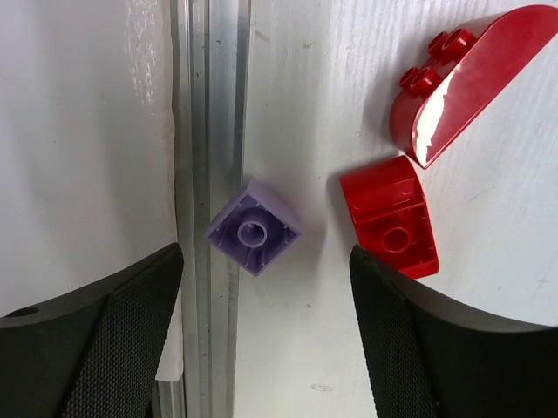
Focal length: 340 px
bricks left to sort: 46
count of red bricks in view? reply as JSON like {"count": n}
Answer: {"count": 2}
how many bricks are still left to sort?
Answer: There are 46 bricks left to sort.
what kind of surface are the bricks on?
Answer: They're on a smooth, pale whitish-grey surface with a metallic strip or groove running along it.
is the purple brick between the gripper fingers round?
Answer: No, it looks square.
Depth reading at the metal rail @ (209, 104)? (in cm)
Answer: 15.4
